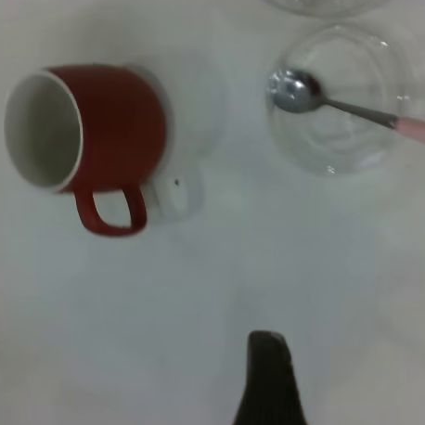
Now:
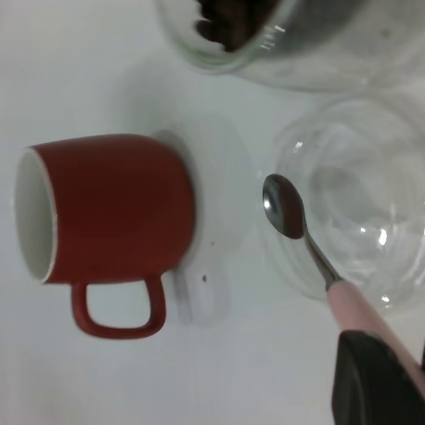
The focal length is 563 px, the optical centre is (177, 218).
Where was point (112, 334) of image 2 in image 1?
[113, 232]
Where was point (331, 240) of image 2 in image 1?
[304, 131]
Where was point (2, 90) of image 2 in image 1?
out of view
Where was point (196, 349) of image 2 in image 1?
[167, 245]
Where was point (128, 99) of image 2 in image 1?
[79, 38]
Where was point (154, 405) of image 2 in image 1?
[116, 307]
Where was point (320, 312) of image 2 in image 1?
[294, 185]
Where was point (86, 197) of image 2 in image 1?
[102, 109]
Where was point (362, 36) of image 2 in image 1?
out of view
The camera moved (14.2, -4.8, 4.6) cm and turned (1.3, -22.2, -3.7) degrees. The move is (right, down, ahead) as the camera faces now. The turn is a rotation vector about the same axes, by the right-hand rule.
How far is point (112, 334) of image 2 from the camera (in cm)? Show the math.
In image 1: (113, 232)
Lens distortion: small
With the camera's turn undone = (113, 232) rotated by (-1.3, 22.2, 3.7) degrees = (334, 249)
Parallax in x = 334 − 112 = 222 px
Pixels from centre = 334 − 177 = 157 px
Depth = (focal length × move right − pixels from centre × move ahead) / parallax = (563 × 14.2 − 157 × 4.6) / 222 = (7994.6 − 722.2) / 222 = 7272.4 / 222 = 32.8 cm
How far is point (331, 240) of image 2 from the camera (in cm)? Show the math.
In image 1: (304, 131)
Lens distortion: small
With the camera's turn undone = (304, 131) rotated by (-1.3, 22.2, 3.7) degrees = (575, 147)
Parallax in x = 575 − 331 = 244 px
Pixels from centre = 575 − 177 = 398 px
Depth = (focal length × move right − pixels from centre × move ahead) / parallax = (563 × 14.2 − 398 × 4.6) / 244 = (7994.6 − 1830.8) / 244 = 6163.8 / 244 = 25.3 cm
